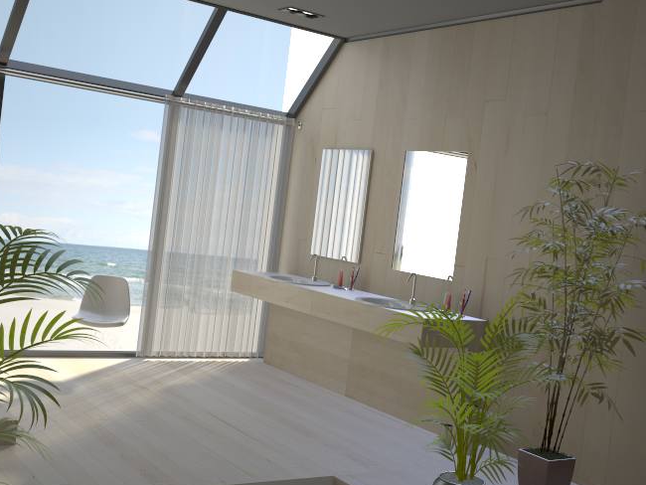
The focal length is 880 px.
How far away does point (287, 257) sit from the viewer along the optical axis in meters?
7.58

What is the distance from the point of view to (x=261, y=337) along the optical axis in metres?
7.60

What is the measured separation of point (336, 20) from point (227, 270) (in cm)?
224

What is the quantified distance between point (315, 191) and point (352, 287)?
107cm

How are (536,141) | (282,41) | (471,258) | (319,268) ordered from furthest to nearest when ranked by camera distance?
(282,41) → (319,268) → (471,258) → (536,141)

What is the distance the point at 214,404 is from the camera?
5.76m

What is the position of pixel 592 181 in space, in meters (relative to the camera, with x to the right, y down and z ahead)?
(1.29, -0.29, 4.20)

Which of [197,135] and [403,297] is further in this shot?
[197,135]

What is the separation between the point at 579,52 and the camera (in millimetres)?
5131

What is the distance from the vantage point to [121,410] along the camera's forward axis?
17.4ft

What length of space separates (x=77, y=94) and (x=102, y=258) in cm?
314

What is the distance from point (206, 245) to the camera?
7.19 m

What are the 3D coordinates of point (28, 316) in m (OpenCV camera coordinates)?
(-0.92, 0.23, 2.74)

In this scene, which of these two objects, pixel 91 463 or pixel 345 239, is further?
pixel 345 239

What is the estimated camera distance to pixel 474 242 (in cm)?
572

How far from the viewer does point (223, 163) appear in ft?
23.7

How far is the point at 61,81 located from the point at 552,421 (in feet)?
13.7

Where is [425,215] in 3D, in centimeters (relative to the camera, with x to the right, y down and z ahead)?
(72, -19, 615)

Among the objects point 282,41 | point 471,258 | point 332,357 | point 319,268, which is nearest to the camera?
point 471,258

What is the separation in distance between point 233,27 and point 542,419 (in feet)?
44.8

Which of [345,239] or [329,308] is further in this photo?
[345,239]

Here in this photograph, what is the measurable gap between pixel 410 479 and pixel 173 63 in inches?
541

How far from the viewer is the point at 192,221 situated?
7.08m
